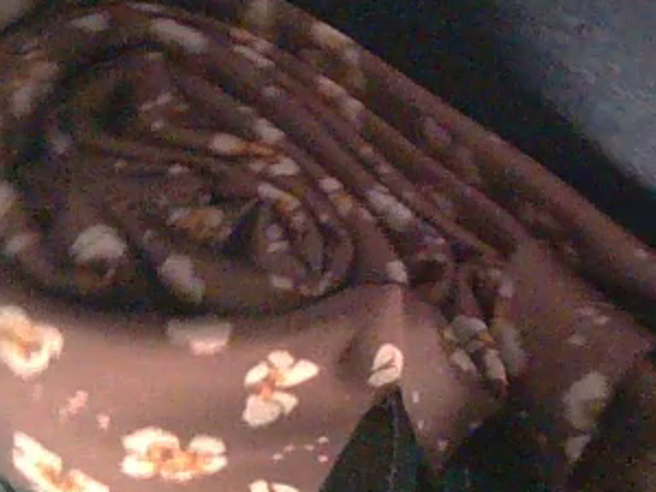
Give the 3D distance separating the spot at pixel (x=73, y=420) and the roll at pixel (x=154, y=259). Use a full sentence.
The estimated distance from the roll at pixel (x=154, y=259) to the spot at pixel (x=73, y=420) is 19 mm.
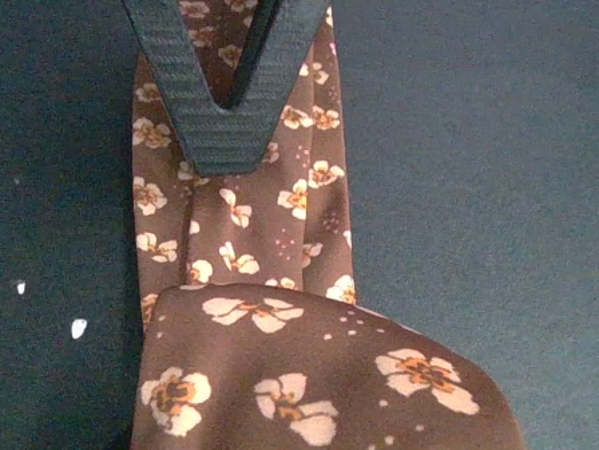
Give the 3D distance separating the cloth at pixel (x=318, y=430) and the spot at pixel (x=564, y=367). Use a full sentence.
The estimated distance from the spot at pixel (x=564, y=367) to the cloth at pixel (x=318, y=430) is 93 mm.
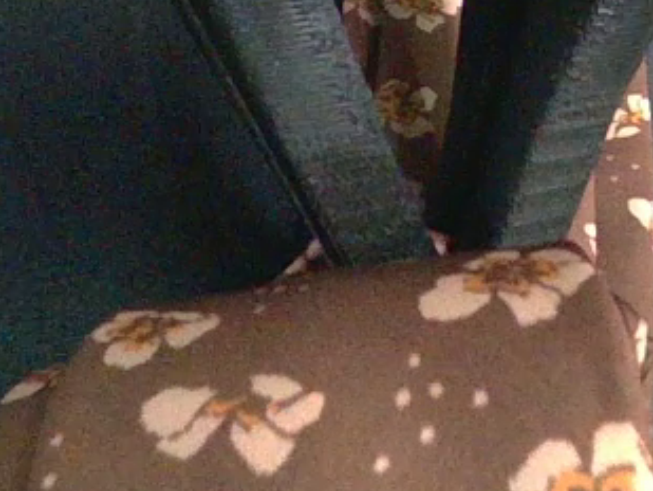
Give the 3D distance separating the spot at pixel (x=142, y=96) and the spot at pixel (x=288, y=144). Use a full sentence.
The estimated distance from the spot at pixel (x=288, y=144) to the spot at pixel (x=142, y=96) is 56 mm.
